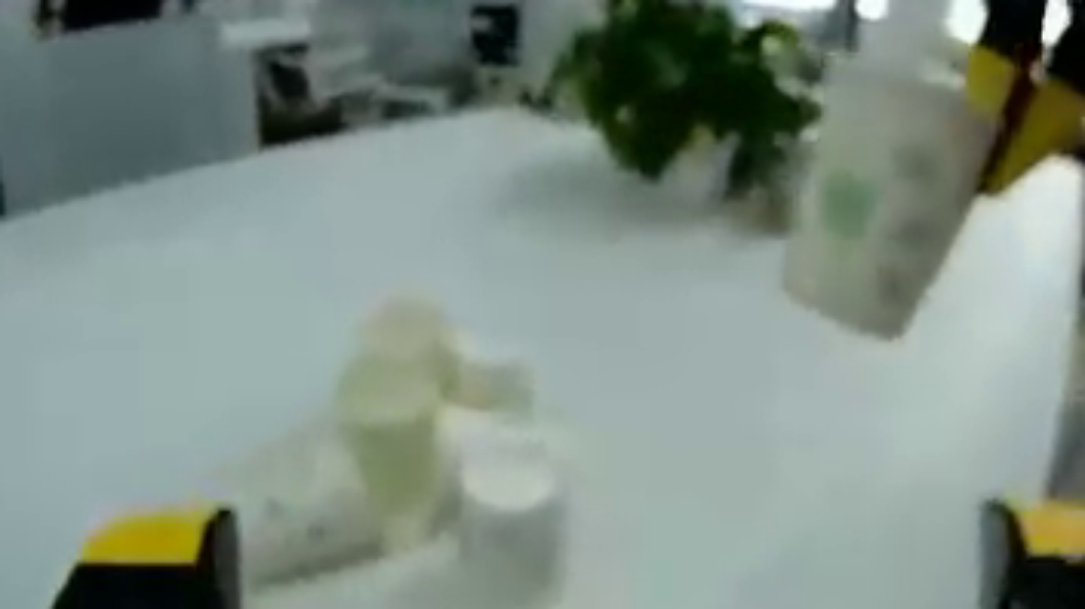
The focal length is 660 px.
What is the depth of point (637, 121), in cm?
83.1
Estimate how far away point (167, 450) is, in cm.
39.7
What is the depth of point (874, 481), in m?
0.437
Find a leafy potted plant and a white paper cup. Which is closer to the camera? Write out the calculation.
Leafy potted plant: pixel (671, 78), depth ~ 76.6 cm
White paper cup: pixel (905, 146), depth ~ 18.5 cm
Depths: 18.5 < 76.6
Closer to the camera: white paper cup
